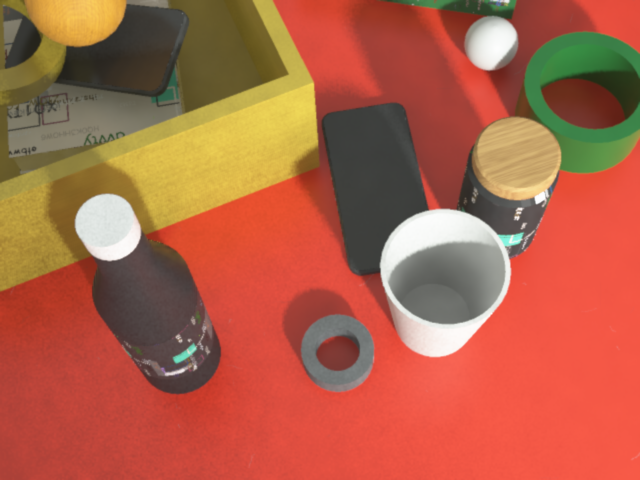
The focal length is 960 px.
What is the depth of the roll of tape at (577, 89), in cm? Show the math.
Real span ≈ 10.9 cm
Endpoints: (577, 32), (577, 172)
Apparent span = 172 - 32 = 140 px
Distance from the camera = focal length × real span / apparent span = 960 × 10.9 / 140 = 74.7 cm
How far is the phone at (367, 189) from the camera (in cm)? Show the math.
Real span ≈ 6.8 cm
Endpoints: (335, 196), (421, 179)
Apparent span = √((421 - 335)² + (196 - 179)²) = 88 px
Distance from the camera = focal length × real span / apparent span = 960 × 6.8 / 88 = 74.2 cm
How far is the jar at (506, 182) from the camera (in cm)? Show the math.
Real span ≈ 5.9 cm
Endpoints: (466, 166), (548, 200)
Apparent span = √((548 - 466)² + (200 - 166)²) = 89 px
Distance from the camera = focal length × real span / apparent span = 960 × 5.9 / 89 = 63.6 cm
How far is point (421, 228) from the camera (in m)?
0.639
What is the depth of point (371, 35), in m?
0.806
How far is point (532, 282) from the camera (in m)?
0.712
